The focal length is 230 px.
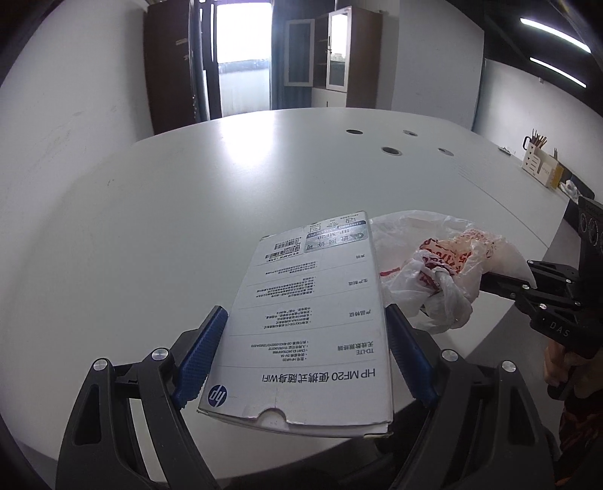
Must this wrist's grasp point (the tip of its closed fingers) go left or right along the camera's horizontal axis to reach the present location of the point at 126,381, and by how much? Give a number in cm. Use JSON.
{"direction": "left", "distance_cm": 6.2}

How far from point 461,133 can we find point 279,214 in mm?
1316

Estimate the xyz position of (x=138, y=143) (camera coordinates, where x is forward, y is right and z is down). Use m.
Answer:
(0.732, -0.714, -0.457)

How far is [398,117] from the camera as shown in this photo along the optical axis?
1.00m

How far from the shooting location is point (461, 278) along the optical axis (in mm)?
138

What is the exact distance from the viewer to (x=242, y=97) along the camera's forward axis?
8.964 ft

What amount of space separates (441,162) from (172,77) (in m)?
2.24

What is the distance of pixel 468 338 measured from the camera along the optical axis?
195 mm

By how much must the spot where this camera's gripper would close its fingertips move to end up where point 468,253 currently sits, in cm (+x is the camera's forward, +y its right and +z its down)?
(1.7, 12.7, -3.2)

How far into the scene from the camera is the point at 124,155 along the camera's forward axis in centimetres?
63.6

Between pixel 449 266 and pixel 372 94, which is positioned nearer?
pixel 449 266

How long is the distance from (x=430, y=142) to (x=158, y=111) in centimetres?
223.9

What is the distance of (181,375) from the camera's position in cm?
6.5

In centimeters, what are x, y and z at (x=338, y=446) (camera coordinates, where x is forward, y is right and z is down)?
(13.3, 2.7, 15.5)

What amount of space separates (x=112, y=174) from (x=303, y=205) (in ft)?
2.10

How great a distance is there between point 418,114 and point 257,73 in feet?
7.34

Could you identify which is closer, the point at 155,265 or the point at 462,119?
the point at 155,265

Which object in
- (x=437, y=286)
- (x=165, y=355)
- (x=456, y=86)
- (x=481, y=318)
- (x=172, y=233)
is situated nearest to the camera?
(x=165, y=355)

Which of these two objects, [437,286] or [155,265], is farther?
[155,265]

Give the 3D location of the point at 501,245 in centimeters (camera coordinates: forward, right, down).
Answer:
(14.0, 16.2, -0.4)

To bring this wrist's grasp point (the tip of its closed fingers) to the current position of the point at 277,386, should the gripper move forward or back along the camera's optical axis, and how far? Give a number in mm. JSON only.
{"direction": "back", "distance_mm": 57}

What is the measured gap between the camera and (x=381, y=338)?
7.6 cm

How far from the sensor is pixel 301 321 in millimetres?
93

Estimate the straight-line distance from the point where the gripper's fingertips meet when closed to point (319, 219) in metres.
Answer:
0.22

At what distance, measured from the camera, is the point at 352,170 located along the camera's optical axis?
18.43 inches

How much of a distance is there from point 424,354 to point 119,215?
0.51m

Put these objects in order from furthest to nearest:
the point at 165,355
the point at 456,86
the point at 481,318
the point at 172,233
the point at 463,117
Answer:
the point at 463,117 → the point at 456,86 → the point at 172,233 → the point at 481,318 → the point at 165,355
